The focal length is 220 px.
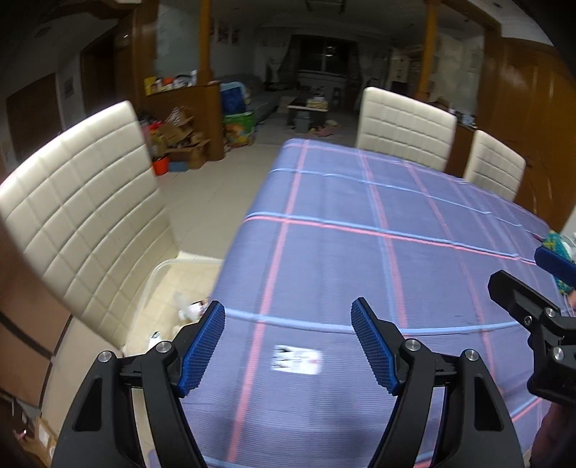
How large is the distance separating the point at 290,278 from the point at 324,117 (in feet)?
11.259

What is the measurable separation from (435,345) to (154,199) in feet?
2.115

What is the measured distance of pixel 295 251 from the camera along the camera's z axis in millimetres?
292

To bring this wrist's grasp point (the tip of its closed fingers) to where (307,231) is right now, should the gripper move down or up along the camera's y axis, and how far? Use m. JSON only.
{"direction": "up", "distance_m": 0.053}

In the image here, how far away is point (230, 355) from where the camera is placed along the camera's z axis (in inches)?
7.48

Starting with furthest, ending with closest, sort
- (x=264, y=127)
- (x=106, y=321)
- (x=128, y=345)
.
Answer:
(x=264, y=127) > (x=128, y=345) > (x=106, y=321)

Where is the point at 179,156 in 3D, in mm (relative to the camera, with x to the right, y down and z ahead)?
(-1116, -900, 1950)

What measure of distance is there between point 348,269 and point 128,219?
0.490 m

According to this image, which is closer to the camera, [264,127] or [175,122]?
[175,122]

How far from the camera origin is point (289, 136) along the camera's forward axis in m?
2.882

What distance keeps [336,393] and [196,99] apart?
2387mm

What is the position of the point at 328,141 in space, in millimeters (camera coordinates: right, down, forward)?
(560, -1443, 2827)

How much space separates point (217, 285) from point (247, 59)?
567.3cm

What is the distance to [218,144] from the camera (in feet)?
6.899

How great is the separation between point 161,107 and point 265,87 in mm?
3909

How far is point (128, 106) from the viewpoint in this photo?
33.1 centimetres

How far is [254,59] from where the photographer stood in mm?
4102

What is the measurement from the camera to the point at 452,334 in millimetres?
204

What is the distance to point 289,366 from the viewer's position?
0.186 metres

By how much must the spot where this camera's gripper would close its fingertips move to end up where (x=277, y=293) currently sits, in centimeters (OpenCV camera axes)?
(-1.2, 2.0, 11.5)

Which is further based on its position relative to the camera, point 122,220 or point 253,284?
point 122,220

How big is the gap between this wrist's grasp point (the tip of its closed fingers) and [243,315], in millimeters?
111

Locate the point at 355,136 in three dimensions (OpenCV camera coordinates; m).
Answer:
(1.099, -1.764, 3.186)

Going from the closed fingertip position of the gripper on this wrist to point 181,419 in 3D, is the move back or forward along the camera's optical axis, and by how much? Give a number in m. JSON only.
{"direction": "back", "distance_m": 0.088}

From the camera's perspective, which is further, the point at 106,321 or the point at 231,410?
the point at 106,321

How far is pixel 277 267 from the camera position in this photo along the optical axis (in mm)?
271

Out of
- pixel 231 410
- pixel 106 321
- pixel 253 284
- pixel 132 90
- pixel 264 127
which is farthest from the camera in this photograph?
pixel 264 127
